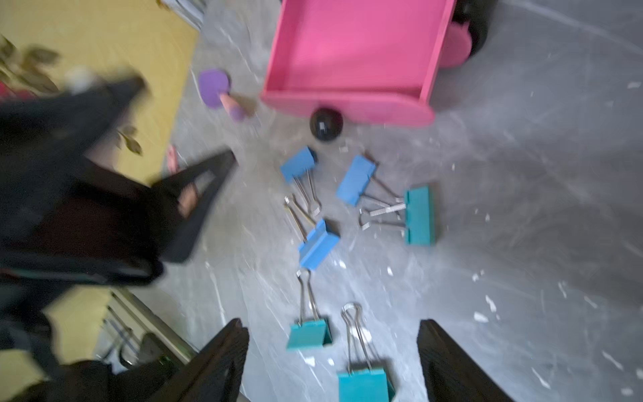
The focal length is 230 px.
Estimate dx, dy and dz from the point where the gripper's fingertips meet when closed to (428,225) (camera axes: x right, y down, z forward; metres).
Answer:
(0.091, -0.031, 0.110)

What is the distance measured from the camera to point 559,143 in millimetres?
184

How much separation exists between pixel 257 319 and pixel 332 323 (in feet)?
0.379

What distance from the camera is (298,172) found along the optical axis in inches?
11.87

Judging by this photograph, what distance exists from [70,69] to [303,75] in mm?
555

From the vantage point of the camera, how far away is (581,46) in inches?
7.44

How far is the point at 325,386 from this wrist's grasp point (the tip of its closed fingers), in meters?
0.198

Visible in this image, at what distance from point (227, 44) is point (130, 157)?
1.133ft

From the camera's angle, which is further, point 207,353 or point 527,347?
point 527,347

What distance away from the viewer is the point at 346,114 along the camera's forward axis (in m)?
0.220

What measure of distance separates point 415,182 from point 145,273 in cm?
23.7

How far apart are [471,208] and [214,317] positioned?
1.229 feet

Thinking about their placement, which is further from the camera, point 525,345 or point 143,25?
point 143,25

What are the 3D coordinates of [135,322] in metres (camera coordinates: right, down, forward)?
(-0.382, 0.223, 0.448)

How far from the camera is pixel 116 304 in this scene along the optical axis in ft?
1.655

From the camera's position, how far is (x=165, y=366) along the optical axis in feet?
1.202

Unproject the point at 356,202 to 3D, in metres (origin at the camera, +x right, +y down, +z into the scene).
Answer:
(0.034, 0.001, 0.261)

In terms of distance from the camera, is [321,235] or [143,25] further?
[143,25]

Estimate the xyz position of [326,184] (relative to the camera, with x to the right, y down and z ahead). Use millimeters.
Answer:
(-2, -21, 292)

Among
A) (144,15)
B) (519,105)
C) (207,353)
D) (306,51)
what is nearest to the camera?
(207,353)

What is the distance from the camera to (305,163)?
0.297 meters

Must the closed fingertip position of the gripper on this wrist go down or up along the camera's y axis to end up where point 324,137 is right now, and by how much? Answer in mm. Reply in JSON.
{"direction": "up", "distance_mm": 105}

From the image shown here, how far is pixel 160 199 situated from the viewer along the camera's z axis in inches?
6.72

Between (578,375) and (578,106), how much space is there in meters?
0.188

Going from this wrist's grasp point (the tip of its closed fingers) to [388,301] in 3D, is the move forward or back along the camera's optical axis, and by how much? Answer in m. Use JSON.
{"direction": "forward", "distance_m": 0.131}

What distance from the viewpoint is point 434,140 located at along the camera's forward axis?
9.25 inches

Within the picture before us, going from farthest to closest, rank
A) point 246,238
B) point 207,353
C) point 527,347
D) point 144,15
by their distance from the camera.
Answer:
point 144,15 > point 246,238 > point 527,347 > point 207,353
